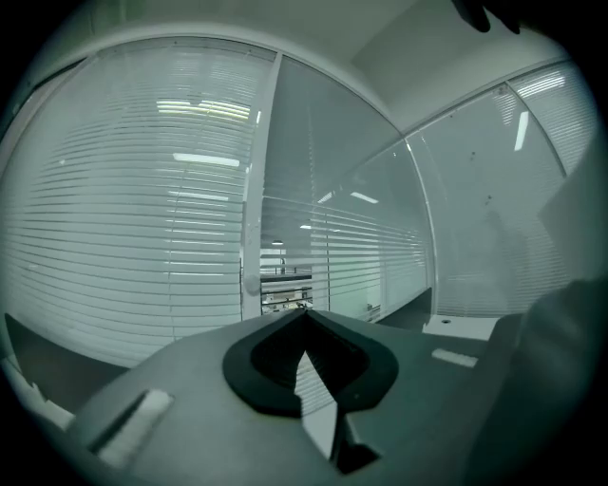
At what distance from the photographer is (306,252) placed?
1.220 ft

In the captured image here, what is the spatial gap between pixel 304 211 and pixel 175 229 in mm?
309

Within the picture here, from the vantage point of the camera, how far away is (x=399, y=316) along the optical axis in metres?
0.48

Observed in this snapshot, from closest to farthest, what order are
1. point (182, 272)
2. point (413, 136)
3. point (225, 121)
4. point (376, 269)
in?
point (182, 272), point (225, 121), point (376, 269), point (413, 136)

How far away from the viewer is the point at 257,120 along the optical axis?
0.36 metres

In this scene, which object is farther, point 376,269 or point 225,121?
point 376,269

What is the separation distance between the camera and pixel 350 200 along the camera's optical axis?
492mm

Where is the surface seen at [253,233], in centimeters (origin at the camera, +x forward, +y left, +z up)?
(30.8, 11.1, 1.3)

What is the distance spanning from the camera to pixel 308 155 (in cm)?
43.7

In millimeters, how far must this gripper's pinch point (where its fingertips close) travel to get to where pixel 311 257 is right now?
267

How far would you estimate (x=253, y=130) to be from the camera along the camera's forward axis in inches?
13.77

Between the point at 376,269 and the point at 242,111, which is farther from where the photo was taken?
the point at 376,269

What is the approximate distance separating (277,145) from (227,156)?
0.16 metres

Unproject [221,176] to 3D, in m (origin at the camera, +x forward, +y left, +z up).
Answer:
(0.291, 0.189, 0.148)

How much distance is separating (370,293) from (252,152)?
588 mm

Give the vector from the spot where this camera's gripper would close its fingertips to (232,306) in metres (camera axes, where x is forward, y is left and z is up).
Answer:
(0.149, 0.152, -0.081)

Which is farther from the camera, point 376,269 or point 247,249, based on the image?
point 376,269

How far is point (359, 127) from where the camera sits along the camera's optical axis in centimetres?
64.0

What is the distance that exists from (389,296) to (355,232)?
32.2cm

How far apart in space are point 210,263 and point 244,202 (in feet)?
0.50

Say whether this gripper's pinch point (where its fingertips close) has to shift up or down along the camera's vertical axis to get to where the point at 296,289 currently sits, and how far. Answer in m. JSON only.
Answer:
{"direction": "down", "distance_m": 0.067}

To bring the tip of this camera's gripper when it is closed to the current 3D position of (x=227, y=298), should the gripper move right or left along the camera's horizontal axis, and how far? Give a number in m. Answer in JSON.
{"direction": "left", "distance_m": 0.160}

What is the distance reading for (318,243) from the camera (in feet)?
1.30

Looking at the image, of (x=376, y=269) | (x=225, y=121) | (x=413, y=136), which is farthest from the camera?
(x=413, y=136)

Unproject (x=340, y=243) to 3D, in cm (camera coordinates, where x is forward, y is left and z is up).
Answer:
(43.7, -11.5, -1.1)

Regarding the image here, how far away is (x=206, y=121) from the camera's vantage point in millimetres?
282

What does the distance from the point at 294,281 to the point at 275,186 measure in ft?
0.82
